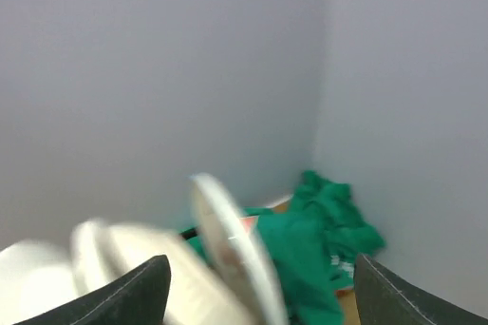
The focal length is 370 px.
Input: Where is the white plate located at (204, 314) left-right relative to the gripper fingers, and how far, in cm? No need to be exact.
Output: Left by 5 cm
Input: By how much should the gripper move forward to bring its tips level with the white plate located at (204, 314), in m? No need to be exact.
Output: ~0.04 m
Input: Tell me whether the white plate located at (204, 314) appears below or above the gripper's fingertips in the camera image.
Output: Below
